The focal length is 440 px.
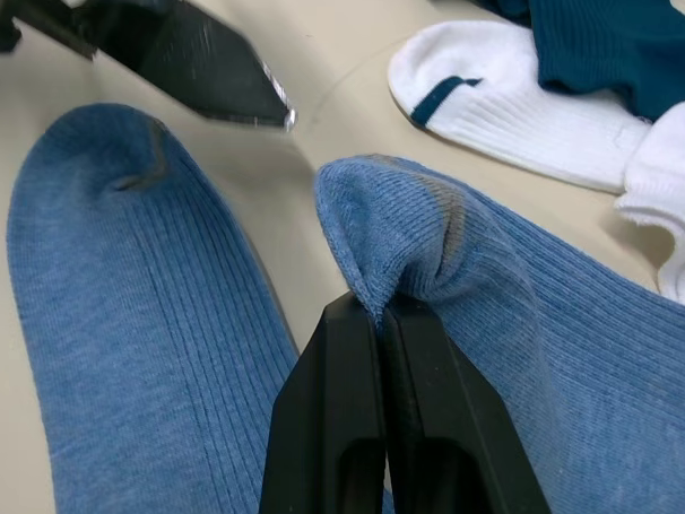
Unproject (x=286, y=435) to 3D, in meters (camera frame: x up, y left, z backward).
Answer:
(-0.025, 0.008, -0.062)

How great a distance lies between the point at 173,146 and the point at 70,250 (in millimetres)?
51

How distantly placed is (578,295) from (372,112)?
10.8 centimetres

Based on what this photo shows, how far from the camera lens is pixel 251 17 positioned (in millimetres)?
214

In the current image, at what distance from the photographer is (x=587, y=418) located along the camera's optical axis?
0.408 ft

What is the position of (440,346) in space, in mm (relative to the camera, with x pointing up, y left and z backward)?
(-14, -16, -72)

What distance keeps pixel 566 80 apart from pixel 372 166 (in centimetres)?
13.5

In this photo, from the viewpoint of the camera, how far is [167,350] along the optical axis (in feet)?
0.417

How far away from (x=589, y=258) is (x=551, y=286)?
0.016 metres

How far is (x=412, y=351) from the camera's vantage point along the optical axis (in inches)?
2.76

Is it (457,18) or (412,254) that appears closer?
(412,254)

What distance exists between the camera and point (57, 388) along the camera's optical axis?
0.411ft

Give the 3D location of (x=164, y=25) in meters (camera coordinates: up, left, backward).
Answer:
(0.071, 0.055, -0.134)

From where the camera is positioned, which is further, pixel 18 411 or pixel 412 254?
pixel 18 411

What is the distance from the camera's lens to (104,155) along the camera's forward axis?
16.3cm

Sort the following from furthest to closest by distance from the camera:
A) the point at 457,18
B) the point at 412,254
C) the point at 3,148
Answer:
1. the point at 457,18
2. the point at 3,148
3. the point at 412,254

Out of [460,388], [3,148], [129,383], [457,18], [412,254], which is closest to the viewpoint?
[460,388]

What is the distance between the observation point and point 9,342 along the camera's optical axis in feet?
0.444

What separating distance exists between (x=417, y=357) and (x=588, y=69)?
0.588 ft

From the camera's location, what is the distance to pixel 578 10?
203mm

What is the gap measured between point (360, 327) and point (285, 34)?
0.591 feet

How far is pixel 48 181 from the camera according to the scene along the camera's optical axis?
15.9 cm
